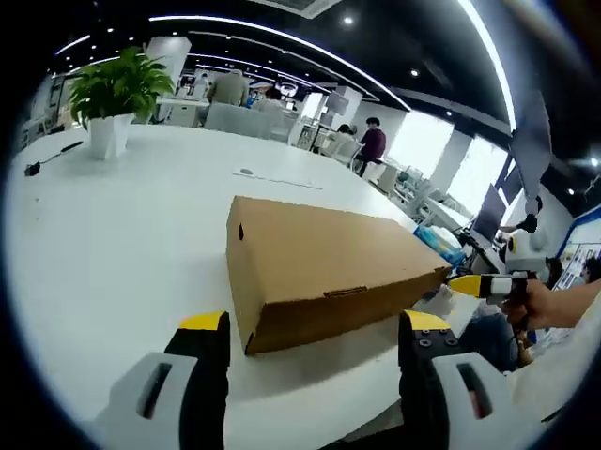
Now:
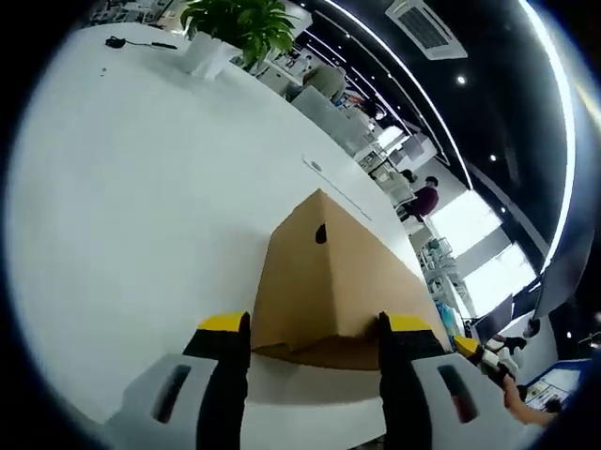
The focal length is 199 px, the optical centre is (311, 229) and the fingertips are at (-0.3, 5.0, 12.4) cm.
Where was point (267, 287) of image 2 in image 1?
[235, 289]
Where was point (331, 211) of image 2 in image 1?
[248, 208]
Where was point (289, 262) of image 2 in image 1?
[241, 264]
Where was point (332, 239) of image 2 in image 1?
[251, 231]
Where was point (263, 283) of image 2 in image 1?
[233, 288]
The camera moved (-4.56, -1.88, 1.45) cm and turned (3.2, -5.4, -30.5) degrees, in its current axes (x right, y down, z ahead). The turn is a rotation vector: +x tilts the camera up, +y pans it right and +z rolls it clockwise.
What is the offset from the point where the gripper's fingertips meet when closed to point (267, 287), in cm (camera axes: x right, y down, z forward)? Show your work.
Match in image 1: (235, 289)
Lens distortion: too large to triangulate
Depth by eye ≈ 17.6 cm
Right of the camera ≈ -4.1 cm
Down from the camera ≈ 5.4 cm
From the fingertips = (right, down, depth) - fingertips = (-4.1, 5.4, 17.6) - (-0.3, 5.0, 12.4) = (-3.8, 0.4, 5.2) cm
Would the fingertips close on that exact spot? no
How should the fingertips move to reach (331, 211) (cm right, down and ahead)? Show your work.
Match in image 1: (248, 208)
Lens distortion: small
Corrected for the turn = (248, 208) rotated by (-3.2, 5.4, 30.5) degrees = (283, 196)
Shift in x = 283 - 331 = -48 px
Pixels from centre = 283 - 311 = -28 px
Depth = (focal length · move right - pixels from centre · move ahead) / shift = (199 · (-4.56) - (-28) · 1.45) / (-48) = (-907.44 - (-40.6)) / (-48) = -866.84 / (-48) = 18.1 cm
Right of the camera = (x - centre x) · depth / focal length = (331 - 311) · 18.1 / 199 = 1.8 cm
Down from the camera = (y - centre y) · depth / focal length = (211 - 229) · 18.1 / 199 = -1.6 cm
From the fingertips = (right, down, depth) - fingertips = (1.8, -1.6, 18.1) - (-0.3, 5.0, 12.4) = (2.1, -6.6, 5.7) cm
Would the fingertips close on that exact spot? no
